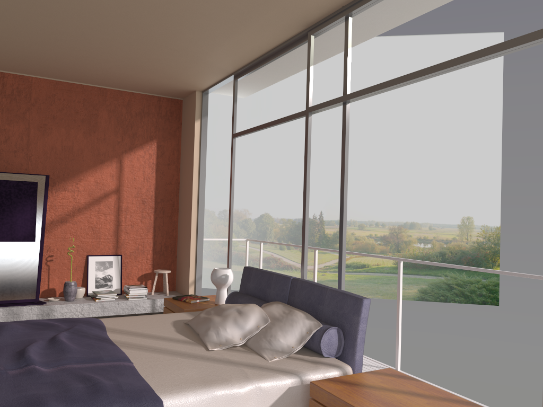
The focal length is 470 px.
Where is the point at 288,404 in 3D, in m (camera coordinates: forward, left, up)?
(2.51, -0.09, -1.07)

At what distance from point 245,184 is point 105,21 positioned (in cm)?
1955

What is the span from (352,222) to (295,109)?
630cm

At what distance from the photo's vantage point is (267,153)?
23680mm

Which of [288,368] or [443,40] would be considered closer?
[288,368]

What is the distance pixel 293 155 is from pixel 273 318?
20571 millimetres

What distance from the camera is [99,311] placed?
5928mm

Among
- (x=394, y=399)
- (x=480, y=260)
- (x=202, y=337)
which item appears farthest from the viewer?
(x=480, y=260)

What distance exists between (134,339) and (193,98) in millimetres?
4255

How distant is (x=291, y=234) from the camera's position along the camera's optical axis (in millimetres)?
23333

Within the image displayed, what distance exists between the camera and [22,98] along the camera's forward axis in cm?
605

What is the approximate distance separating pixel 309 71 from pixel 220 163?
65.9 ft

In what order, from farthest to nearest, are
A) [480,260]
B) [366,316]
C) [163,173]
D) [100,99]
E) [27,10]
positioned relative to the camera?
[480,260]
[163,173]
[100,99]
[27,10]
[366,316]

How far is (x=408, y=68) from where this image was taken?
22.6 m

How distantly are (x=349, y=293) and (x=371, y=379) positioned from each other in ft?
2.08

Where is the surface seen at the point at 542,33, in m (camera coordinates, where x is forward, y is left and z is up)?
(2.39, -1.38, 0.87)

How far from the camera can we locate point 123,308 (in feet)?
19.9

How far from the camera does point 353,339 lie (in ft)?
9.44

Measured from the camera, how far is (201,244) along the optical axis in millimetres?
6575

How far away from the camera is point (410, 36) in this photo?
2263 cm

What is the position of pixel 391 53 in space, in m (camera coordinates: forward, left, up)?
(22.77, -5.79, 7.26)

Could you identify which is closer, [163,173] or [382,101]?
[163,173]

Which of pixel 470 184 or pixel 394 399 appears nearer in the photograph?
pixel 394 399
